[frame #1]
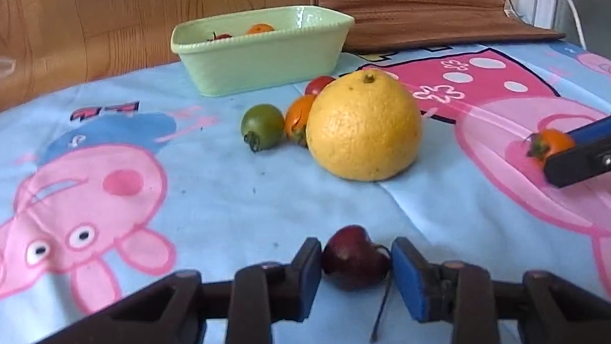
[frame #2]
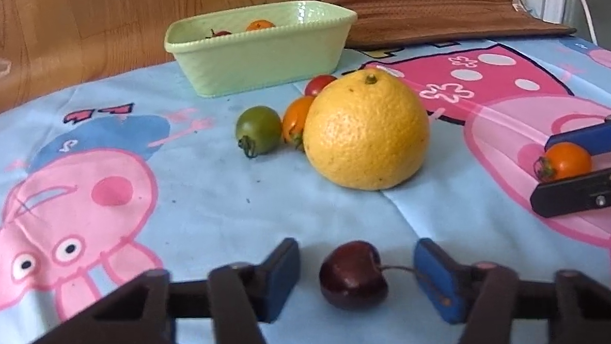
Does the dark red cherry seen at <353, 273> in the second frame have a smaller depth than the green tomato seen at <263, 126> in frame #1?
Yep

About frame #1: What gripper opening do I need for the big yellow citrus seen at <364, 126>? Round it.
Approximately 6 cm

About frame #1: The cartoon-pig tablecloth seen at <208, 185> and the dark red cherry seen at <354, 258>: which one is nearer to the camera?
The dark red cherry

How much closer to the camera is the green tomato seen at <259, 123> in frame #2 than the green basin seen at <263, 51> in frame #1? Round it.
9 cm

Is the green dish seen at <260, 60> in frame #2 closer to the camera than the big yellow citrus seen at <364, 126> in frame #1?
Nope

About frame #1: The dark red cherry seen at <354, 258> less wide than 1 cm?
Nope

